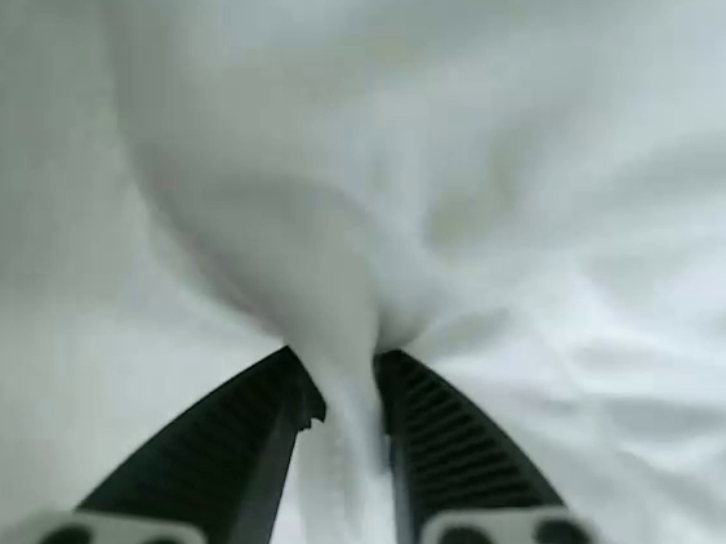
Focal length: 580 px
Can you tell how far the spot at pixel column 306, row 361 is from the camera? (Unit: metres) 0.129m
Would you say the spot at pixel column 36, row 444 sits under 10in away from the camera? Yes
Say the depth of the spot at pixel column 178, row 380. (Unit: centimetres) 13.8cm
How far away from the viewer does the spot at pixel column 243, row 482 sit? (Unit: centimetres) 8.8cm
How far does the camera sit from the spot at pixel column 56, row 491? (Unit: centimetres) 14.8cm
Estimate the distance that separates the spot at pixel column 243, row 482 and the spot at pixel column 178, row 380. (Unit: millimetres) 57mm
